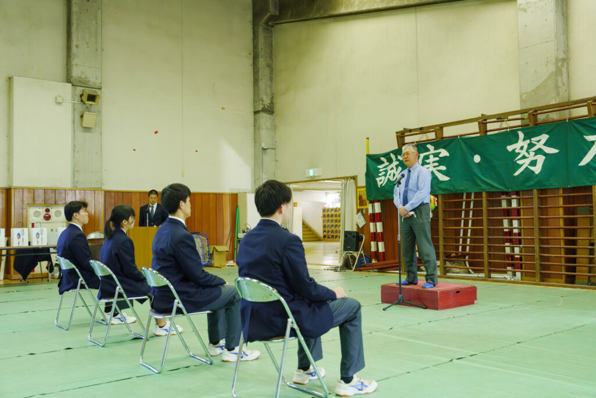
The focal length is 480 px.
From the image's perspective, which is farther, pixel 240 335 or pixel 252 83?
pixel 252 83

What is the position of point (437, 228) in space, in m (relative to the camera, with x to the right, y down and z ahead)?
(2.66, 0.56, 9.08)

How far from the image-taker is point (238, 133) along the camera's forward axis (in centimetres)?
1238

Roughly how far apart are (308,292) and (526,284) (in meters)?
5.79

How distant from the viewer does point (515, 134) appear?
7.31 meters

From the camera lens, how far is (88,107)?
10.1 meters

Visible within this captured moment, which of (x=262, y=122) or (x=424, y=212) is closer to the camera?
(x=424, y=212)

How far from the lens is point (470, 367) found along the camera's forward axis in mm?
3125

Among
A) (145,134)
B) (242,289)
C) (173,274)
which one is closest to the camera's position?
(242,289)

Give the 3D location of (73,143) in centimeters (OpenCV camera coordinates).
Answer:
(-463, -114, 986)

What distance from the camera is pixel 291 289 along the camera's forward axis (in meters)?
2.54

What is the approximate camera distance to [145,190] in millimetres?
10883

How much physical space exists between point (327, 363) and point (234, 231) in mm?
9033

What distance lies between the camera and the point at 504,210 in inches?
308

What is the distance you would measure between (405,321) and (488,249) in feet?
14.1

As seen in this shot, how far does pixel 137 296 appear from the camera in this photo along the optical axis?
13.5 ft

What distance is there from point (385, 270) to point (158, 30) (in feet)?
24.9

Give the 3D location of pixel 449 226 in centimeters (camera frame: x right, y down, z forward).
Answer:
(277, 50, 873)

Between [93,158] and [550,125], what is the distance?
28.2 feet

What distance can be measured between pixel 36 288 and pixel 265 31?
831 centimetres

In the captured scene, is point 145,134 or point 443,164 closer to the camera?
point 443,164

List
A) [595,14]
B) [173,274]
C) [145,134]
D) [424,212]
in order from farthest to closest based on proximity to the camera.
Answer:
[145,134], [595,14], [424,212], [173,274]

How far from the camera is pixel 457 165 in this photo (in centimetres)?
805
